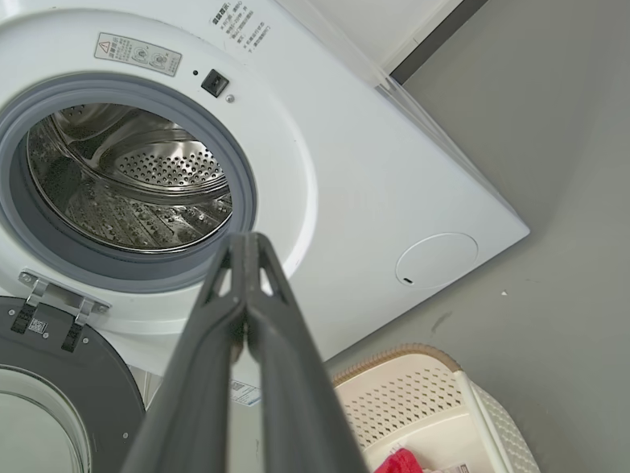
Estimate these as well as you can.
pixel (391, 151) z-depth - 18 in.
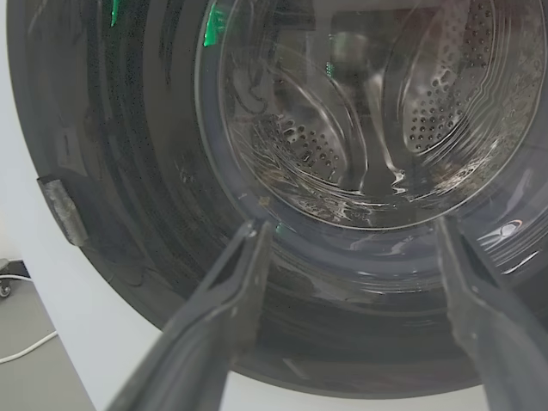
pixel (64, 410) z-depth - 29 in.
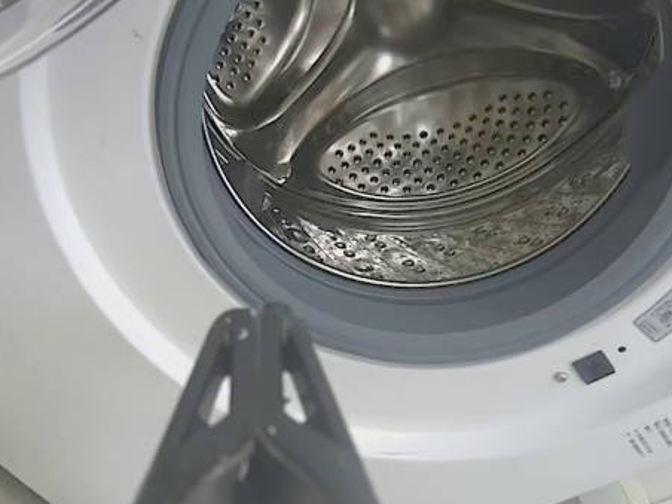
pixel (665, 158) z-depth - 18 in.
